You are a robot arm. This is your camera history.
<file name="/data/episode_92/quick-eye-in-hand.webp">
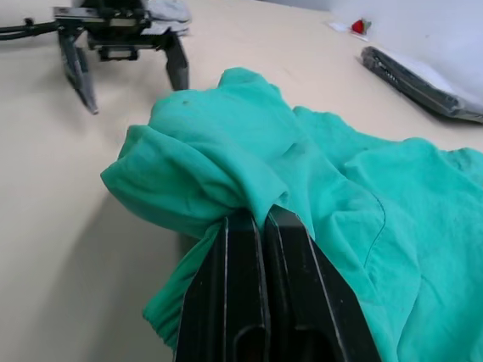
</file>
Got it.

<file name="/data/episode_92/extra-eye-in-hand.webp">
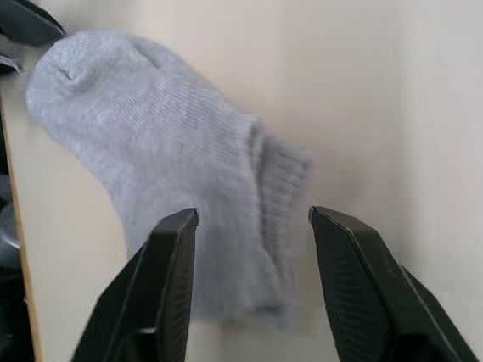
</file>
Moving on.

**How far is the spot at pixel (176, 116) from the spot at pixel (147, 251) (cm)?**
8.6cm

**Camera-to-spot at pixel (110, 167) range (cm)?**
16.2cm

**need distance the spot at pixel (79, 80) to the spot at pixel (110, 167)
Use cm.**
5.5cm

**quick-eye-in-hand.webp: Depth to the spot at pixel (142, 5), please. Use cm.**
28.8cm

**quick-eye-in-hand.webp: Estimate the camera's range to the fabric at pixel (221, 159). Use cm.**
9.4cm

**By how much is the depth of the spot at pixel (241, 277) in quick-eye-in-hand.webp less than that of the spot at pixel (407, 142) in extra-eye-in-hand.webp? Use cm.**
6.4cm

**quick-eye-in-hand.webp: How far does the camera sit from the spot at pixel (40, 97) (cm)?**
29.0cm

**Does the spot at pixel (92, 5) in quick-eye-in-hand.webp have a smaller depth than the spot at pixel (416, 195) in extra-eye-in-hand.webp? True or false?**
false

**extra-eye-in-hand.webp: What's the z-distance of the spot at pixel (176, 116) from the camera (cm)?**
14.5cm

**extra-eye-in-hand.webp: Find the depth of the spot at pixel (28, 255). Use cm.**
21.2cm

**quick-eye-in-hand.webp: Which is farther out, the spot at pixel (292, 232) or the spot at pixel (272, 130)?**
the spot at pixel (272, 130)

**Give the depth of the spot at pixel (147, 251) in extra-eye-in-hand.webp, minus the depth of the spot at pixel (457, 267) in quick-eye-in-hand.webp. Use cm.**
-15.1cm

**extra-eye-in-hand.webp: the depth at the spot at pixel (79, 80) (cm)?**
17.7cm

